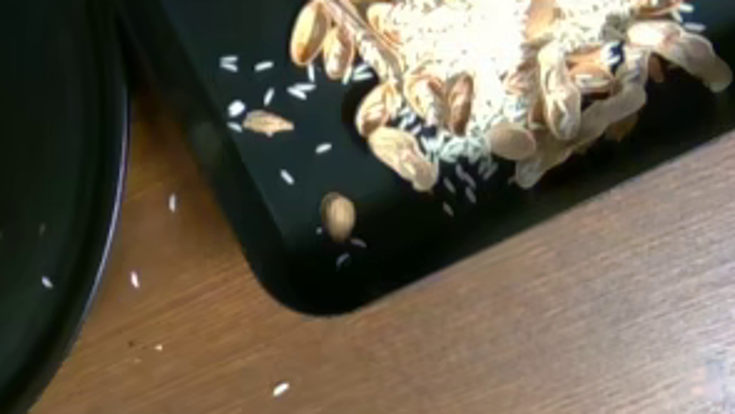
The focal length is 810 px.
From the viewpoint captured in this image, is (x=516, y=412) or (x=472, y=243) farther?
(x=516, y=412)

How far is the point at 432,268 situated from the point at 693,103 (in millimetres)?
105

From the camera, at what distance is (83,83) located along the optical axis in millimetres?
296

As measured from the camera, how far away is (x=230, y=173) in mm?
299

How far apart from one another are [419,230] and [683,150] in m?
0.09

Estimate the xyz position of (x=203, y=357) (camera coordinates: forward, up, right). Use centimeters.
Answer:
(31.2, -5.9, -6.5)

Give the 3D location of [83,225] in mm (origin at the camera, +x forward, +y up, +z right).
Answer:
(299, -7, -109)

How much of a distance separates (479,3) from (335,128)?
0.212ft

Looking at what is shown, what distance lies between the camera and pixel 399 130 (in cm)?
30.2

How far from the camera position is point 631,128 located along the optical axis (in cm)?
30.5

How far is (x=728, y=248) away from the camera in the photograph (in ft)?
1.04

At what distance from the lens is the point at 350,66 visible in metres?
0.30

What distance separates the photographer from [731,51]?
30.7 cm

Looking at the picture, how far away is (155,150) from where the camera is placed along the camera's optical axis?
0.30 meters

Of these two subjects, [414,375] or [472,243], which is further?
[414,375]

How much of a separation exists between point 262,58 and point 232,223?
2.51 inches

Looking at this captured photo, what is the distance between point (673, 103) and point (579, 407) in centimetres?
11.3

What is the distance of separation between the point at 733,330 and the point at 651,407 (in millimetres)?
39

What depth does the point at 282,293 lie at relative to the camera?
0.927 feet

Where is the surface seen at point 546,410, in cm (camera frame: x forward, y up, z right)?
(31.8, -7.6, 6.5)
